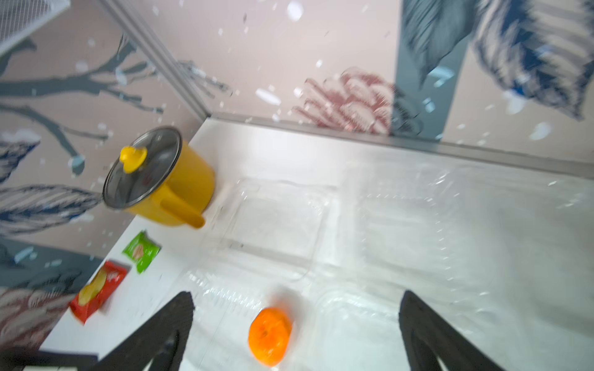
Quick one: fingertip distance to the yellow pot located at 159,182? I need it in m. 0.343
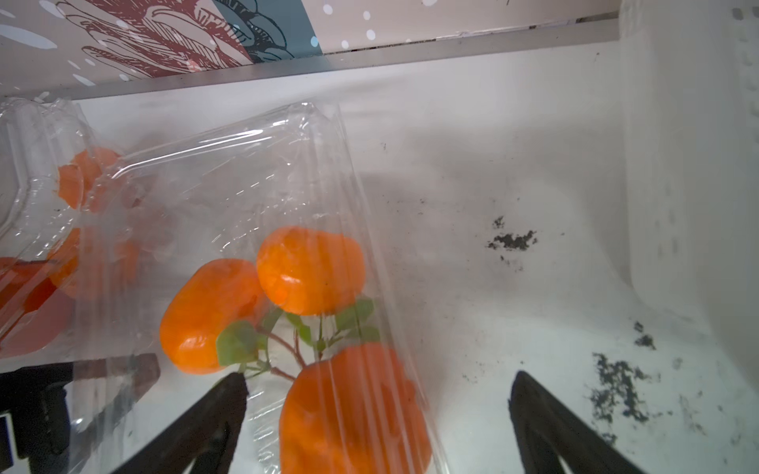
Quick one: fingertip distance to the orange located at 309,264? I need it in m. 0.068
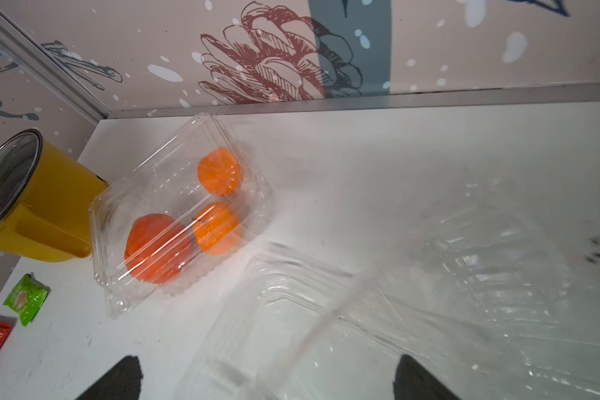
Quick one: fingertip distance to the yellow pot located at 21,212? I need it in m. 0.372
